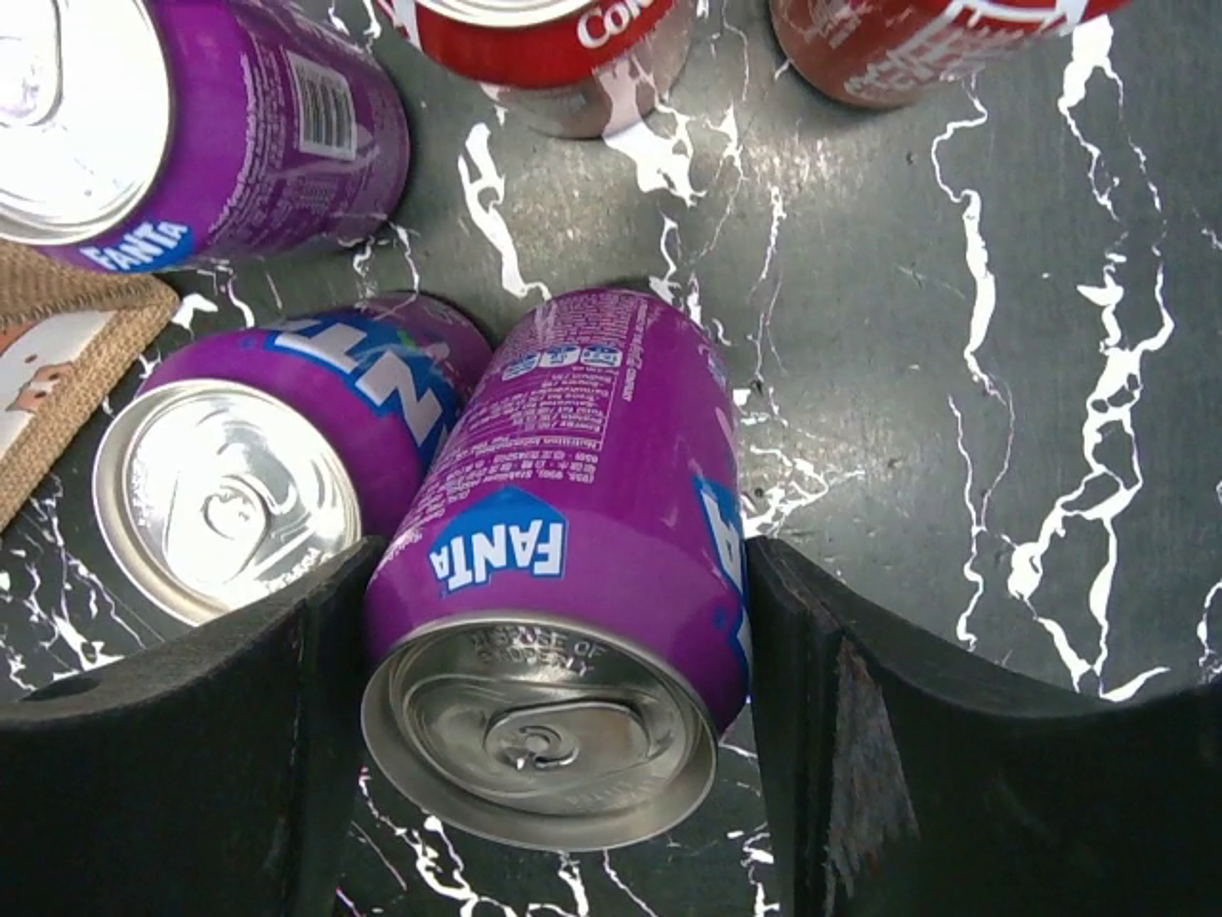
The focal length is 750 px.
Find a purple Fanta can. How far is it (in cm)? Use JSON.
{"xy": [575, 478], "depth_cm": 11.4}
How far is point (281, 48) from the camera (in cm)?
14.8
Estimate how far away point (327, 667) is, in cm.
10.2
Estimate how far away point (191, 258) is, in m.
0.147
